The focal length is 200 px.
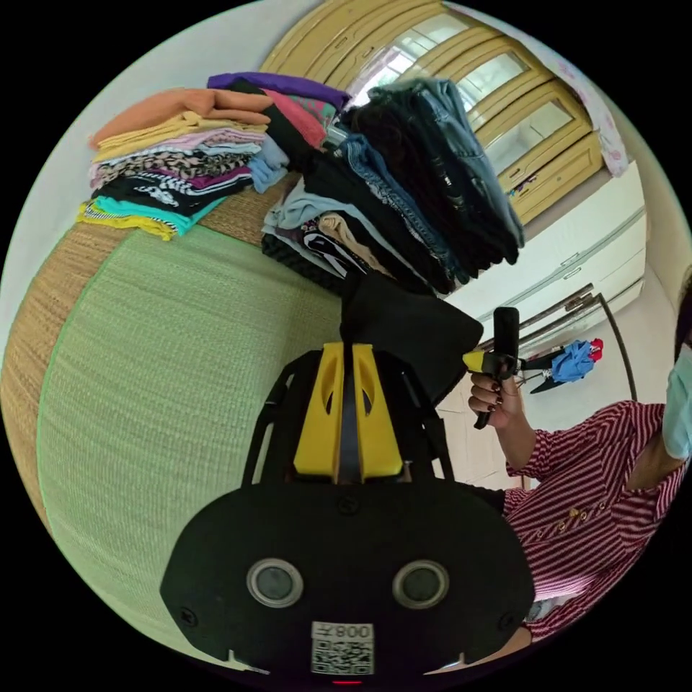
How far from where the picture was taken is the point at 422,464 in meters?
0.062

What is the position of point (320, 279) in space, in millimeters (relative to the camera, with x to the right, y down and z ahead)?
(-59, -153, 401)

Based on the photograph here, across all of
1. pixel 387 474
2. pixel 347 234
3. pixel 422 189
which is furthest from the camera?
pixel 347 234

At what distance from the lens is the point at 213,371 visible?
0.814 feet

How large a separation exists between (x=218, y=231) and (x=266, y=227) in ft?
0.434

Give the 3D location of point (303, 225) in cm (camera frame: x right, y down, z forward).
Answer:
(-7.3, -20.6, 28.7)

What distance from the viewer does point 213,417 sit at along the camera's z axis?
0.743ft

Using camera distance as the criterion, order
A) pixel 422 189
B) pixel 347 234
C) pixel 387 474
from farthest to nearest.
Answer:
pixel 347 234, pixel 422 189, pixel 387 474

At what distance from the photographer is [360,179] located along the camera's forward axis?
20.8cm

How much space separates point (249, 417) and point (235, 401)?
0.097 ft

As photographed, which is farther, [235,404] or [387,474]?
[235,404]

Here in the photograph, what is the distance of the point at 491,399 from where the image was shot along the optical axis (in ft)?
0.867

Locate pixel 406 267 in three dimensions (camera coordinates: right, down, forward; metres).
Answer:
(0.110, -0.167, 0.364)

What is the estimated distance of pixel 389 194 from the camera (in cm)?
22.8

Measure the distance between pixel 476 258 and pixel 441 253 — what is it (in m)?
0.084

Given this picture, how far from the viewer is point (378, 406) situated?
0.084m

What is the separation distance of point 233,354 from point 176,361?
0.086 meters

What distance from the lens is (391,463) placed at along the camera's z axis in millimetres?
63

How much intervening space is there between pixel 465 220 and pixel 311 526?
369 mm

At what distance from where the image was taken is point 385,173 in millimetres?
195

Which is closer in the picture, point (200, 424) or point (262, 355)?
point (200, 424)

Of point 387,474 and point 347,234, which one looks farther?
point 347,234

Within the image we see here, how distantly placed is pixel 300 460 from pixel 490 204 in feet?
1.252
